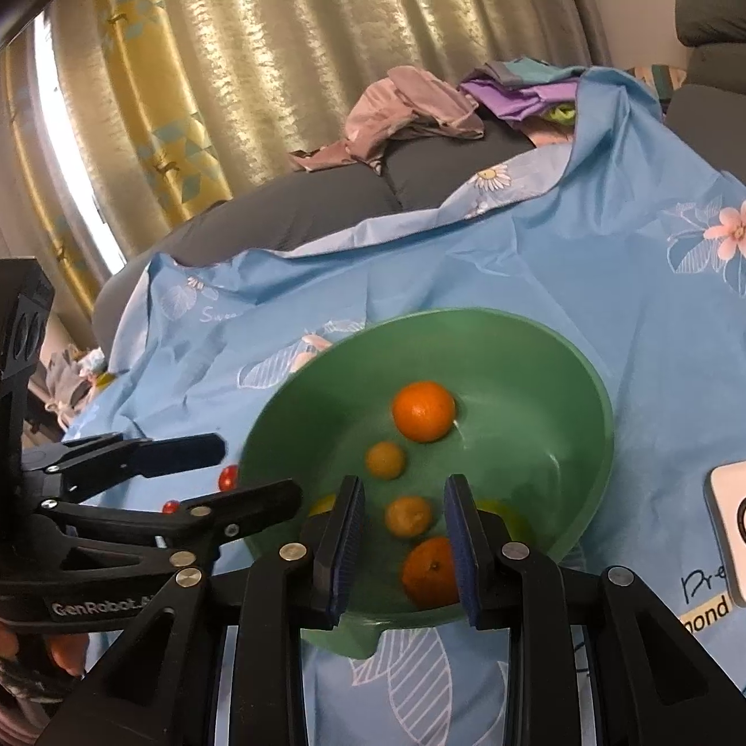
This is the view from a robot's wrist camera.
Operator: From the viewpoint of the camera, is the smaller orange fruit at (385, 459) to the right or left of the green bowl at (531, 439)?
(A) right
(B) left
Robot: (B)
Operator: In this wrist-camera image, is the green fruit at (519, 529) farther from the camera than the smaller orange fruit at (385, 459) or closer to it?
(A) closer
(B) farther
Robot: (A)
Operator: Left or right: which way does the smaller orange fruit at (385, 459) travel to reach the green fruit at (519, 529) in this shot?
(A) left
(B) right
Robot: (B)
